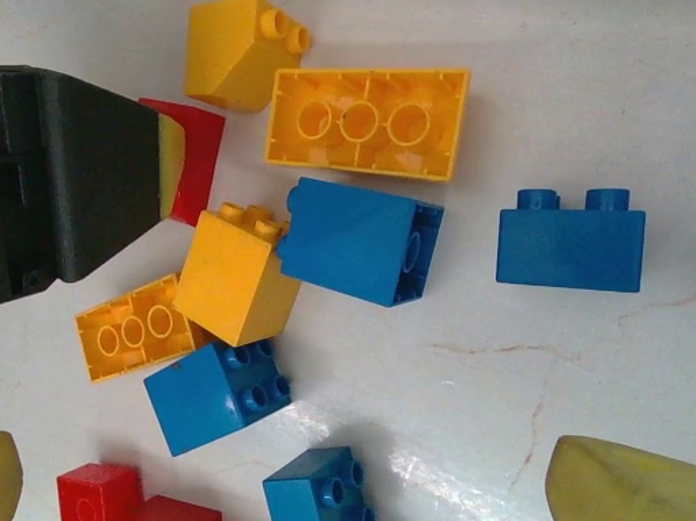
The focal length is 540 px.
A person faces the camera. To push the blue block seen at (586,249) toward the blue lego seen at (358,242), which way should they slide it, their right or left? Answer: right
Relative to the yellow brick seen at (234,290), is steering to the left a move away from or toward it? Answer: toward
Drawing a vertical line through the yellow brick seen at (234,290), how many of the blue block seen at (586,249) and the yellow brick seen at (234,290) lie strictly to its left in the picture: one or none? Answer: none
